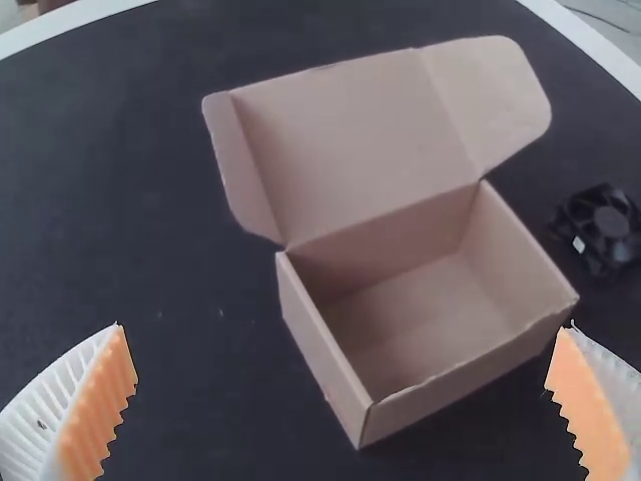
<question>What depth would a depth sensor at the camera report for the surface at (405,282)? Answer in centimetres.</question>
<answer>Roughly 46.2 centimeters</answer>
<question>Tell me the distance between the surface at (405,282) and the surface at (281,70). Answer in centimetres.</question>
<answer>Roughly 34.1 centimeters</answer>
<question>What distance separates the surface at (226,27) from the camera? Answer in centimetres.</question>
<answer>Roughly 72.5 centimeters</answer>
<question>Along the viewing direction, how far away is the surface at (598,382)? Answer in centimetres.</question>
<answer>Roughly 10.2 centimeters</answer>
